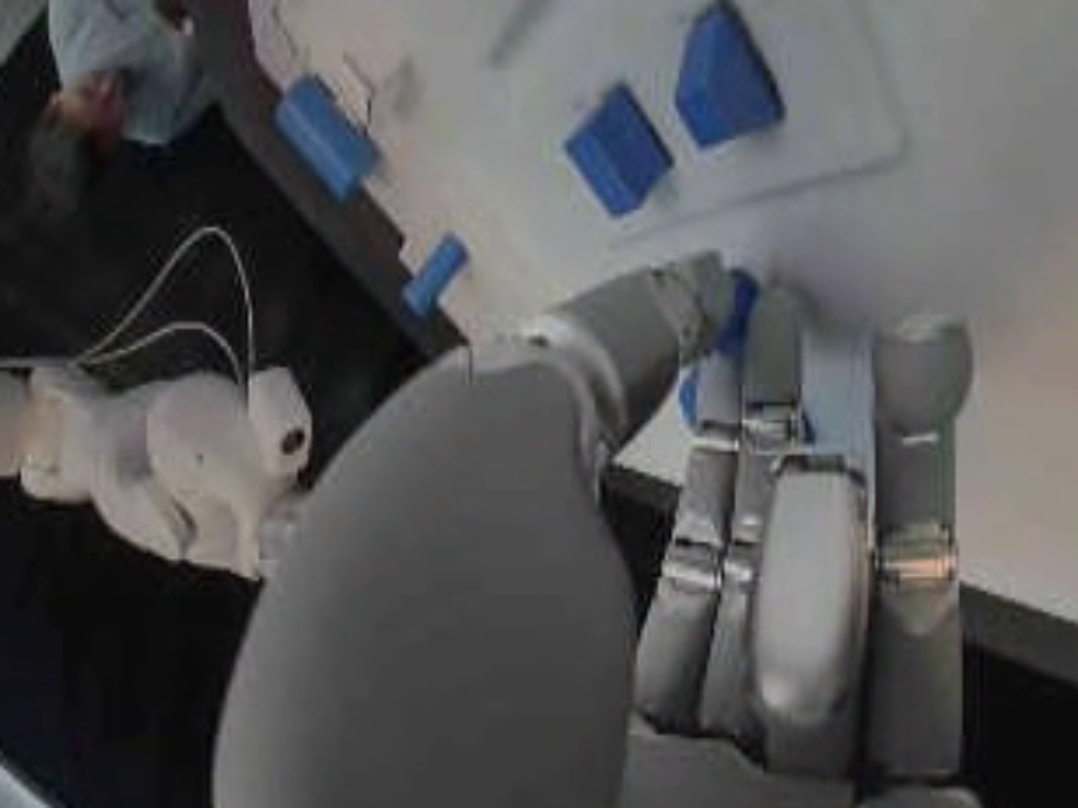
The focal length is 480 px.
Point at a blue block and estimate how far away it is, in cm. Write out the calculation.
Location: (726, 89)
Edges: (694, 30), (747, 136)
Span in the image = √((747 − 694)² + (136 − 30)²) = 119 px
Real span ≈ 2.0 cm
Depth = focal length × real span ÷ span in the image = 480 × 2.0 ÷ 119 = 8.1 cm
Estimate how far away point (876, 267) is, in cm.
10.2
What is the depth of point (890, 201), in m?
0.088
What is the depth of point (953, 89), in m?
0.063
